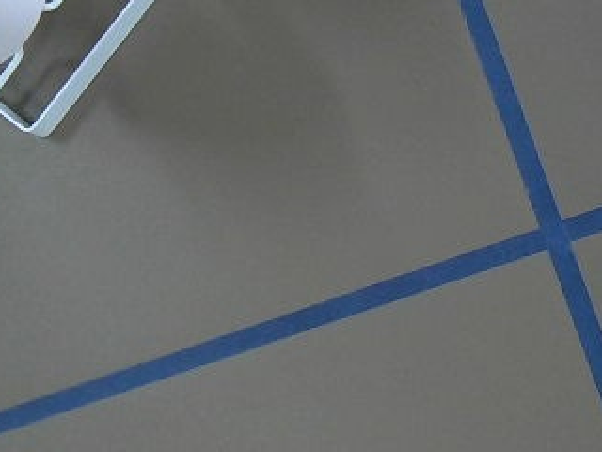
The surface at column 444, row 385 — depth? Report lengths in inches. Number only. 14.5
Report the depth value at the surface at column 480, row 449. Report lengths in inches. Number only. 14.3
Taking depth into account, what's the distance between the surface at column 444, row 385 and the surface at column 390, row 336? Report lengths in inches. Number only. 1.2
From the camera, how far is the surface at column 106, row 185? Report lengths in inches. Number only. 16.2
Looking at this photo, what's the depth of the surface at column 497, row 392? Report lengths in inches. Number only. 14.3
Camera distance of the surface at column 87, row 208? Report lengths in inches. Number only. 16.3
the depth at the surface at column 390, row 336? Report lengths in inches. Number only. 14.8
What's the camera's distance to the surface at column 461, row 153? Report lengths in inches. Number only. 14.7
